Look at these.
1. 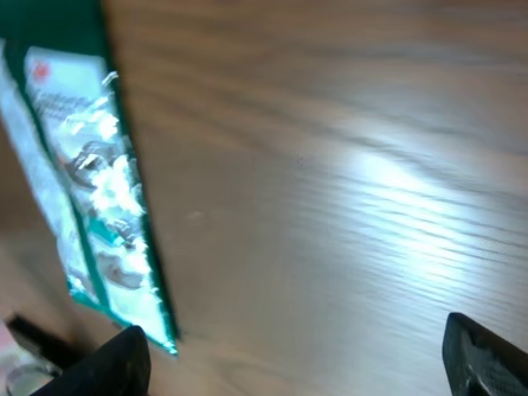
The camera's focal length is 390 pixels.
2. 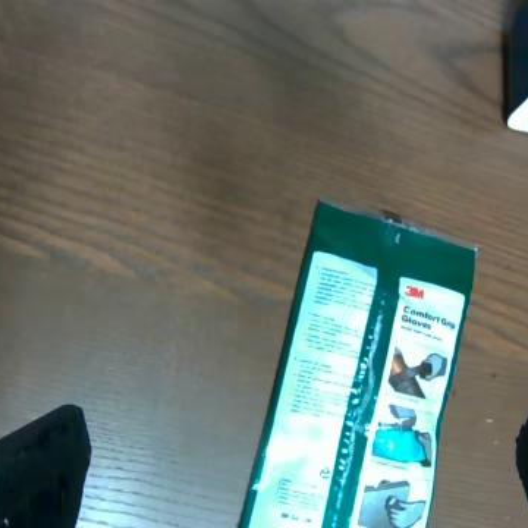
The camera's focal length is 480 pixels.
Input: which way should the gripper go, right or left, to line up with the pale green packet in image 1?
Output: left
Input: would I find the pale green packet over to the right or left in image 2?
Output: right
